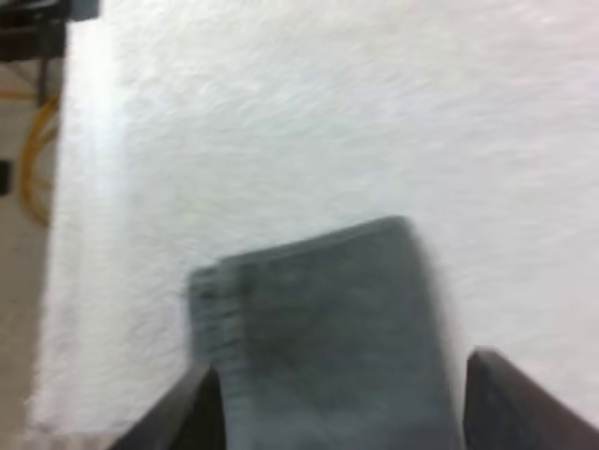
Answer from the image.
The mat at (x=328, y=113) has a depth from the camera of 0.346 m.
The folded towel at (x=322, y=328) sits 0.298 m from the camera.
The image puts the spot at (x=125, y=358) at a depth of 0.327 m.
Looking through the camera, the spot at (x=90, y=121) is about 0.358 m away.
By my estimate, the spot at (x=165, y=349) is 0.327 m from the camera.
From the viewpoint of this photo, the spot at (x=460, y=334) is 0.319 m away.
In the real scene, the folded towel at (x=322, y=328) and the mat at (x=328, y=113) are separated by 0.131 m, point to point.
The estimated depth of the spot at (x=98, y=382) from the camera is 0.323 m.
